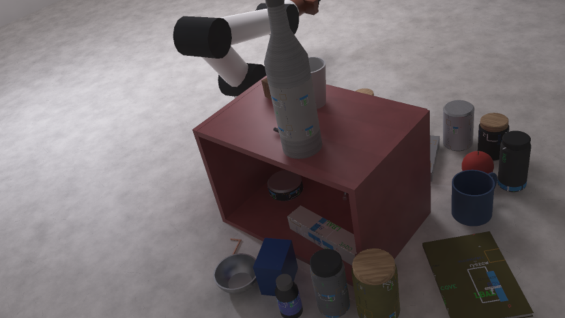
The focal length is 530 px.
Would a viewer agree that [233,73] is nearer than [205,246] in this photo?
No

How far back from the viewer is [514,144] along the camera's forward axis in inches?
44.34

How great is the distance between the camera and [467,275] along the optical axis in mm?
1034

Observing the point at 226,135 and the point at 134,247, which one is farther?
the point at 134,247

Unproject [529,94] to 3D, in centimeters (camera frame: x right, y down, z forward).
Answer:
(68.8, -18.0, 148.8)

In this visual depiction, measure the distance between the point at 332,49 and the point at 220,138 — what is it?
954mm

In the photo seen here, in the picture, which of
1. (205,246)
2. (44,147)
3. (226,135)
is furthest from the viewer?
(44,147)

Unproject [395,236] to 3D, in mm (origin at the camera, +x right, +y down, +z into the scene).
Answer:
(228, 156, 1080)

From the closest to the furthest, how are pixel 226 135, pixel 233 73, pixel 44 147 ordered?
pixel 226 135
pixel 233 73
pixel 44 147

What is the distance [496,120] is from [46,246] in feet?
3.729

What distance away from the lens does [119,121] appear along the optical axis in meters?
1.771

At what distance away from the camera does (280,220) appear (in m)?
1.244

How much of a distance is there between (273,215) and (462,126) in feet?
1.664

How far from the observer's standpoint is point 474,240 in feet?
3.603

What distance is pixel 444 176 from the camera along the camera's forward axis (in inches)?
50.54

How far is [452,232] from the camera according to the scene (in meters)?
1.140

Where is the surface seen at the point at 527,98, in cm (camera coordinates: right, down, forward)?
(67.7, -16.7, 147.4)

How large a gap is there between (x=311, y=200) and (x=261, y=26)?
0.571 metres

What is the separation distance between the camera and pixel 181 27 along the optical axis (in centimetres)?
133.1

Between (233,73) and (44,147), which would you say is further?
(44,147)

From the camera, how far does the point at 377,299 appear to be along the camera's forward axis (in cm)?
93.4

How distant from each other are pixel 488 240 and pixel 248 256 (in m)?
0.499

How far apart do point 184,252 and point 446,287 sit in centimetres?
58.0
